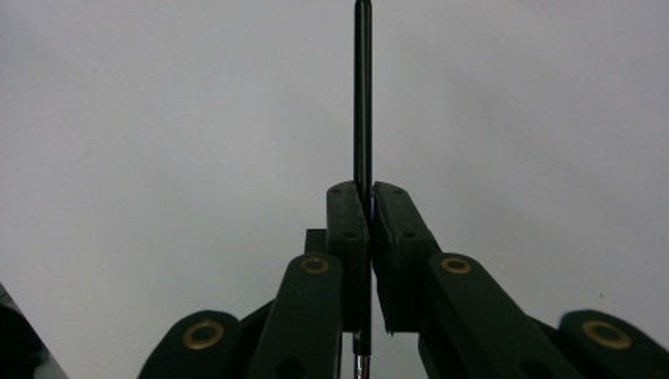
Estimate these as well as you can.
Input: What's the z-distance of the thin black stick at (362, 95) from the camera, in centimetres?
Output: 9.2 centimetres
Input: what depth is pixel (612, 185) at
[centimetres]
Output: 16.1 centimetres
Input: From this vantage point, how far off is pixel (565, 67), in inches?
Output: 6.9 inches
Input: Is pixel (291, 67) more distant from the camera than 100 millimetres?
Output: Yes
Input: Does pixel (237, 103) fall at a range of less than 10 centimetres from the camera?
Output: No
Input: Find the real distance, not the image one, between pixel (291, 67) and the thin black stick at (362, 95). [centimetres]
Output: 10.9 centimetres
